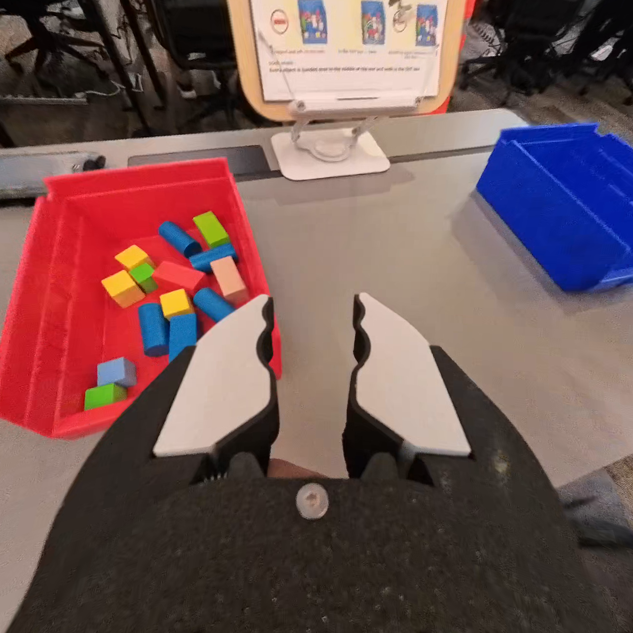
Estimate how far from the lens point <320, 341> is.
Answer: That's 34.5 cm.
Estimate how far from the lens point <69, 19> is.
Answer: That's 232.3 cm.
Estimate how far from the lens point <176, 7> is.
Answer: That's 116.3 cm.
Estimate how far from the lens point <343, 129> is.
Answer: That's 60.1 cm.
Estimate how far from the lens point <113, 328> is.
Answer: That's 33.1 cm.
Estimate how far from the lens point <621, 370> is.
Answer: That's 35.3 cm.
